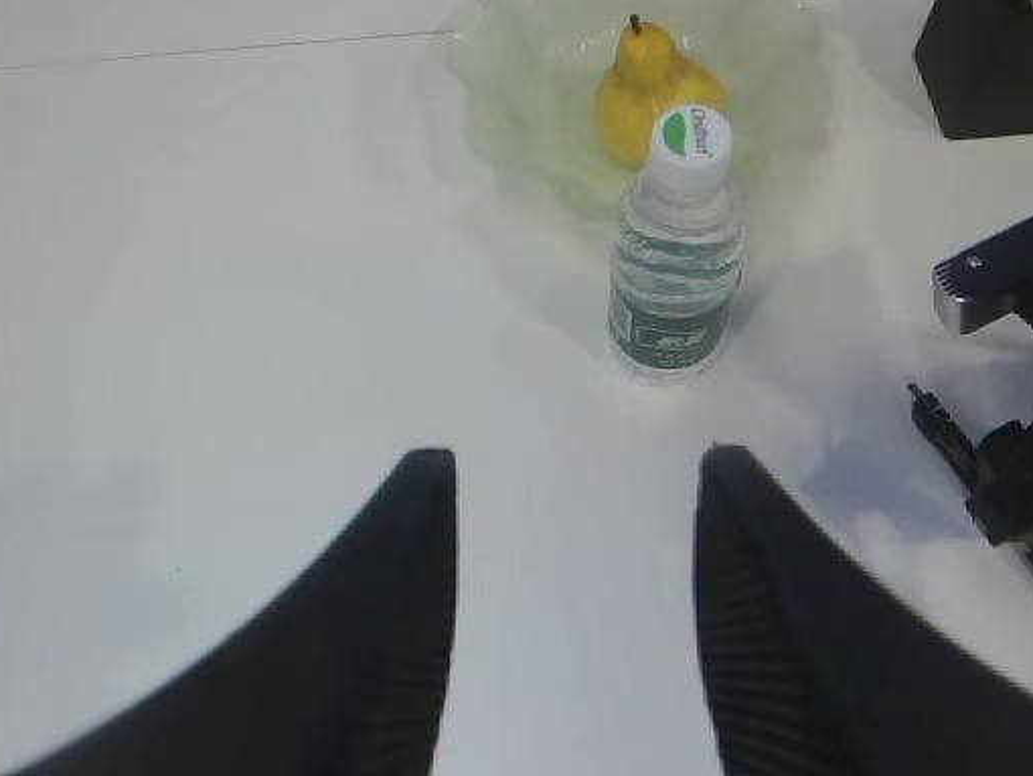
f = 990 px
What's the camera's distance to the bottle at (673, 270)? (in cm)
42.0 cm or so.

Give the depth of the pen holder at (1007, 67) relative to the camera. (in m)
Looks like 0.542 m.

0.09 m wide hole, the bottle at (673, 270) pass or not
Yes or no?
Yes.

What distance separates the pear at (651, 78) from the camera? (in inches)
Maybe 21.0 in.

